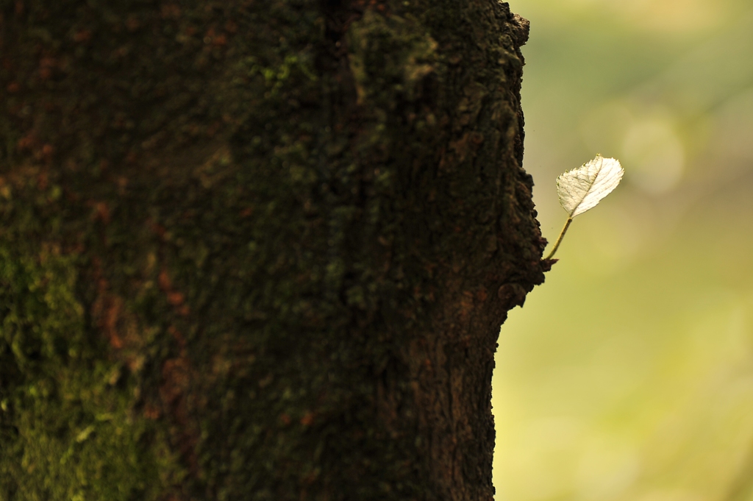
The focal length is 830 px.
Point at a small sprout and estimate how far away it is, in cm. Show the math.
Pixel: (586, 188)
Opposite edges: (545, 258), (612, 158)
Size in pixels = √((612 − 545)² + (258 − 158)²) = 120 px
Physical size ≈ 4.7 cm
Depth = focal length × physical size / size in pixels = 830 × 4.7 / 120 = 32.5 cm
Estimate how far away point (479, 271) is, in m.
0.267
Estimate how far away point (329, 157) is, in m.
0.242
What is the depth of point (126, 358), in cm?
23.6
